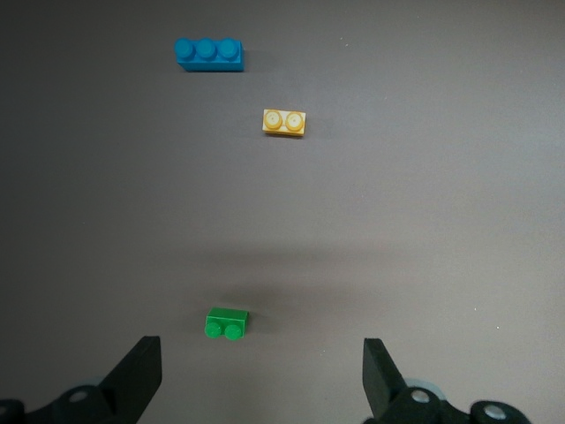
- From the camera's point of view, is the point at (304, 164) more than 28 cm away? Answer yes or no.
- Yes.
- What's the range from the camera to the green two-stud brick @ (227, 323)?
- Roughly 54.5 cm.
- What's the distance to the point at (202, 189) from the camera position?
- Roughly 55.6 cm.
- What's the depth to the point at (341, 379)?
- Roughly 60.2 cm.
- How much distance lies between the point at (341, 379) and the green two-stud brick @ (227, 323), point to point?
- Roughly 23.3 cm.
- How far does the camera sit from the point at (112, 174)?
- Roughly 55.2 cm.
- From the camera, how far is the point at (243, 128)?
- Roughly 54.3 cm.
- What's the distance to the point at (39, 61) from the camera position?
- Roughly 52.9 cm.
